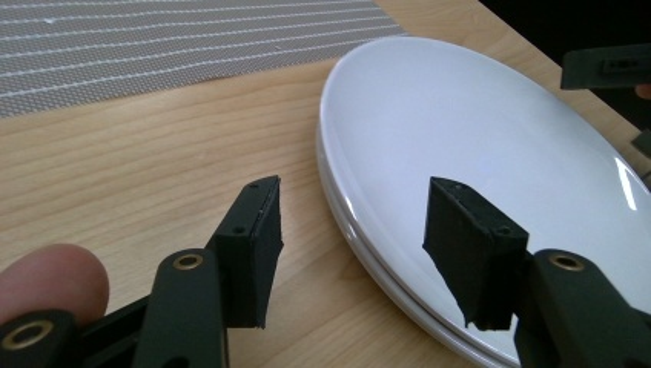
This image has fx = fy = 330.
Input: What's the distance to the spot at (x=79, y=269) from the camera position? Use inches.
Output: Around 2.5 inches.
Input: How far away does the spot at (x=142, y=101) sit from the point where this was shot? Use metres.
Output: Around 0.162 metres.
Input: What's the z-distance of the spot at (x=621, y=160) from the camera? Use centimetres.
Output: Around 21.5 centimetres.
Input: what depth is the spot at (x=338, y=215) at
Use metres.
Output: Around 0.141 metres.
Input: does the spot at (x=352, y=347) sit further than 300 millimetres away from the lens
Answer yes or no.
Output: No.
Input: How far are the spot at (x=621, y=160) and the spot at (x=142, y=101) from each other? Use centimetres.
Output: Around 28.8 centimetres.
